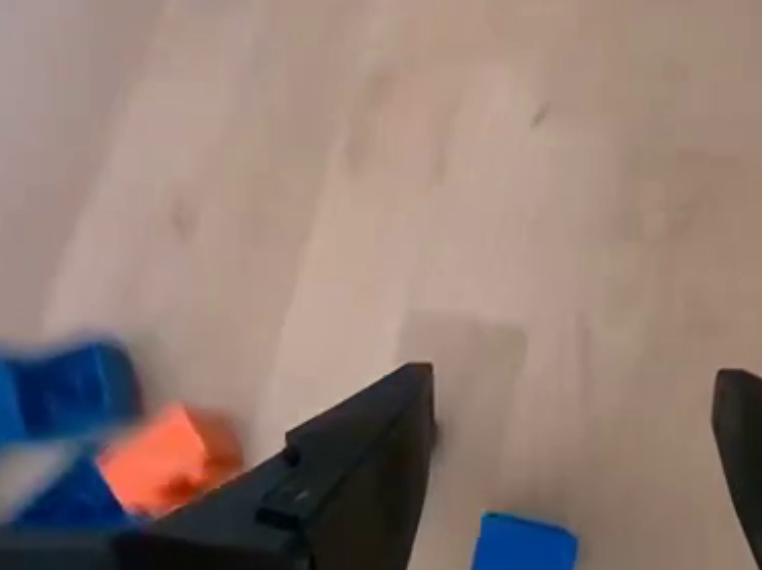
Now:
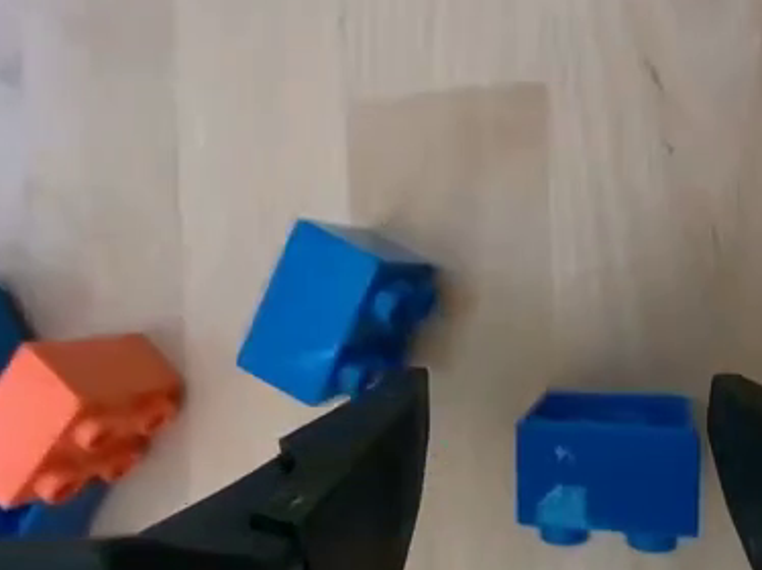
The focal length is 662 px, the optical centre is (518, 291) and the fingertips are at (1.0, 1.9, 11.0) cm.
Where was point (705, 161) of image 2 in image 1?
[604, 394]
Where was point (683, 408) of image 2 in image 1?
[567, 533]
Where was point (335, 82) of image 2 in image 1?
[403, 295]
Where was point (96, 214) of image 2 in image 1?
[214, 335]
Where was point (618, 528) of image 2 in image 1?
out of view
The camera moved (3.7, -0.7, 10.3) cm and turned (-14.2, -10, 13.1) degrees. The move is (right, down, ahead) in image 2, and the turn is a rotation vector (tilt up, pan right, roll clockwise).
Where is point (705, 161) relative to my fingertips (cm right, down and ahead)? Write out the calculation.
Match in image 1: (604, 394)
Lens distortion: small, but there's too little parallax to triangulate reliably
Depth ≈ 13.9 cm
Right of the camera = (x − centre x) × depth ÷ focal length = (705 − 518) × 13.9 ÷ 662 = 3.9 cm
Down from the camera = (y − centre y) × depth ÷ focal length = (161 − 291) × 13.9 ÷ 662 = -2.7 cm
Offset = (right, down, depth) − fingertips = (3.9, -2.7, 13.9) − (1.0, 1.9, 11.0) = (2.9, -4.6, 2.9) cm
Would the fingertips close on that exact spot? no
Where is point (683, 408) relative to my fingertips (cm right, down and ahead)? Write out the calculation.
Match in image 1: (567, 533)
Lens distortion: small
Corrected for the turn = (567, 533) rotated by (14.2, 10, -13.1) degrees = (714, 335)
Shift in y = 335 − 408 = -73 px
Pixels from centre = 335 − 291 = 44 px
Depth = (focal length × move down − pixels from centre × move ahead) ÷ shift = (662 × (-0.7) − 44 × 10.3) ÷ (-73) = (-463.4 − 453.2) ÷ (-73) = -916.6 ÷ (-73) = 12.6 cm
Right of the camera = (x − centre x) × depth ÷ focal length = (683 − 518) × 12.6 ÷ 662 = 3.1 cm
Down from the camera = (y − centre y) × depth ÷ focal length = (408 − 291) × 12.6 ÷ 662 = 2.2 cm
Offset = (right, down, depth) − fingertips = (3.1, 2.2, 12.6) − (1.0, 1.9, 11.0) = (2.1, 0.3, 1.6) cm
Would the fingertips close on that exact spot? maybe
